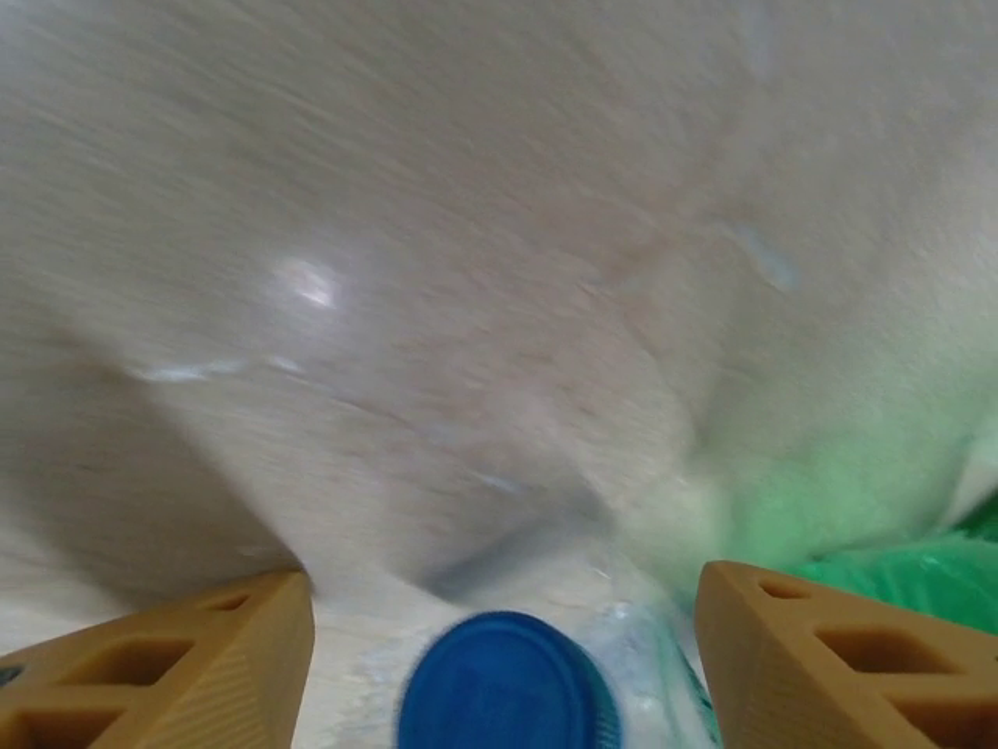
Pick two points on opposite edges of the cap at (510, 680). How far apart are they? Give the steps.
True size ~ 3.0 cm
Opposite edges: (409, 680), (604, 680)
Size in the image = 604 - 409 = 195 px
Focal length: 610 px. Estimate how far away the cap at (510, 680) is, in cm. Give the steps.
Depth = focal length * true size / size in the image = 610 * 3.0 / 195 = 9.4 cm
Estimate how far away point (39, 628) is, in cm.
8.4
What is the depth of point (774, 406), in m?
0.098
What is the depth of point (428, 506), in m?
0.090
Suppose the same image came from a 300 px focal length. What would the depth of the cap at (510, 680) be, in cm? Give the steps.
Depth = focal length * true size / size in the image = 300 * 3.0 / 195 = 4.6 cm
